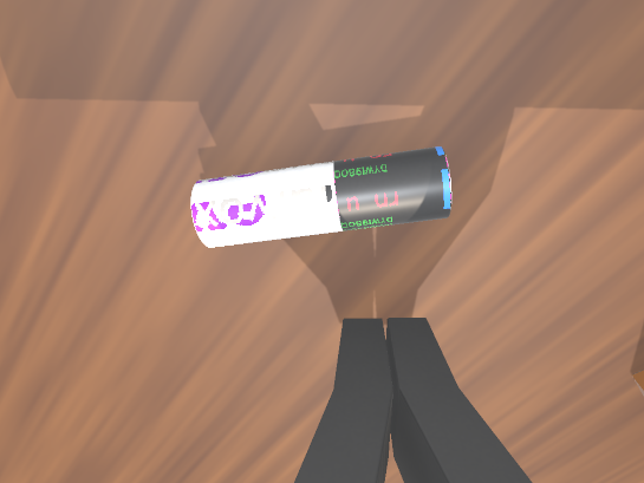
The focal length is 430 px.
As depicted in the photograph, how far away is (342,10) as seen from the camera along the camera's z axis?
0.079 m

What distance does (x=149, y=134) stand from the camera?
0.092 m

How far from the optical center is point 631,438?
0.407ft

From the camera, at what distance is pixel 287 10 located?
3.12 inches

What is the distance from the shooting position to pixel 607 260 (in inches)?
3.85

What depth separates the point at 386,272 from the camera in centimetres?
10.3

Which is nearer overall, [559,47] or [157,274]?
[559,47]

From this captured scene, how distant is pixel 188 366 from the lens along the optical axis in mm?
121

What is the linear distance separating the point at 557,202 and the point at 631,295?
3.4 cm

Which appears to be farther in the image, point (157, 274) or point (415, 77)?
point (157, 274)

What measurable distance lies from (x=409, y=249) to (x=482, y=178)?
0.023 meters

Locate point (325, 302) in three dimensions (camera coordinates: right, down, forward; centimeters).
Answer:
(0.1, 1.6, 10.8)

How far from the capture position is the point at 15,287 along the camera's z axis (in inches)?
4.43

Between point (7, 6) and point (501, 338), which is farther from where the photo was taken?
point (501, 338)

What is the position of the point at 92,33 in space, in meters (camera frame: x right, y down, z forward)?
(-0.043, -0.039, 0.084)

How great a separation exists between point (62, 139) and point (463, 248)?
9.1 cm

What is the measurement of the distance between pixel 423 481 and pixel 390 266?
47mm
